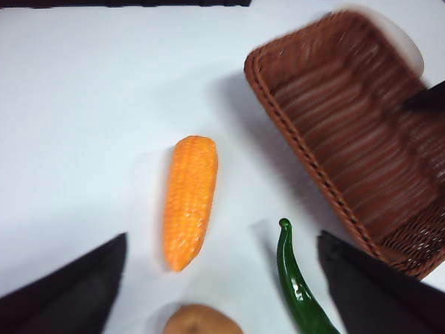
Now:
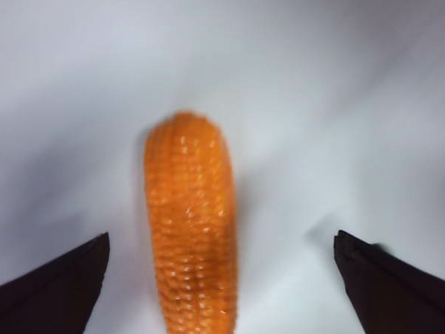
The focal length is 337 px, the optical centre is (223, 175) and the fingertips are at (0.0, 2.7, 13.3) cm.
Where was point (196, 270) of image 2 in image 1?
[191, 202]
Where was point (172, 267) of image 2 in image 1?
[177, 199]
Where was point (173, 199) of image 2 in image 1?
[187, 167]
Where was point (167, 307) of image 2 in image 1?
[168, 221]
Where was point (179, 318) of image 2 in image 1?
[176, 224]
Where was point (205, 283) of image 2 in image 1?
[194, 209]
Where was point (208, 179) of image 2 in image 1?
[207, 163]
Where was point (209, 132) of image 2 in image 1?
[211, 144]
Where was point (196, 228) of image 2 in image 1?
[196, 182]
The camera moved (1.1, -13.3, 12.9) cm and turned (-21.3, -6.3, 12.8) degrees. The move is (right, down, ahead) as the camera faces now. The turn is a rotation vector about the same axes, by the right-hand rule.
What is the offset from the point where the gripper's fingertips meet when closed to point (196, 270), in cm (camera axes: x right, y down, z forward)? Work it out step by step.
In image 1: (191, 202)
Lens distortion: small
Without the rotation = (191, 202) rotated by (21.3, 6.3, -12.8) degrees = (220, 77)
Disparity in y = 77 - 270 = -193 px
Pixels from centre = 77 - 175 = -98 px
Depth = (focal length * move down - pixels from centre * move ahead) / disparity = (337 * (-13.3) - (-98) * 12.9) / (-193) = (-4482.1 - (-1264.2)) / (-193) = -3217.9 / (-193) = 16.7 cm
Right of the camera = (x - centre x) * depth / focal length = (196 - 223) * 16.7 / 337 = -1.3 cm
Down from the camera = (y - centre y) * depth / focal length = (270 - 175) * 16.7 / 337 = 4.7 cm
Offset = (right, down, depth) - fingertips = (-1.3, 4.7, 16.7) - (0.0, 2.7, 13.3) = (-1.3, 2.0, 3.4) cm
Is that point where the fingertips would close? no
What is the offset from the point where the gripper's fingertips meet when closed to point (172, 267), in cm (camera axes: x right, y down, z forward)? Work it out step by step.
In image 1: (177, 199)
Lens distortion: small
Without the rotation = (177, 199) rotated by (21.3, 6.3, -12.8) degrees = (206, 78)
Disparity in y = 78 - 267 = -189 px
Pixels from centre = 78 - 175 = -97 px
Depth = (focal length * move down - pixels from centre * move ahead) / disparity = (337 * (-13.3) - (-97) * 12.9) / (-189) = (-4482.1 - (-1251.3)) / (-189) = -3230.8 / (-189) = 17.1 cm
Right of the camera = (x - centre x) * depth / focal length = (172 - 223) * 17.1 / 337 = -2.6 cm
Down from the camera = (y - centre y) * depth / focal length = (267 - 175) * 17.1 / 337 = 4.7 cm
Offset = (right, down, depth) - fingertips = (-2.6, 4.7, 17.1) - (0.0, 2.7, 13.3) = (-2.6, 2.0, 3.8) cm
Is that point where the fingertips would close? no
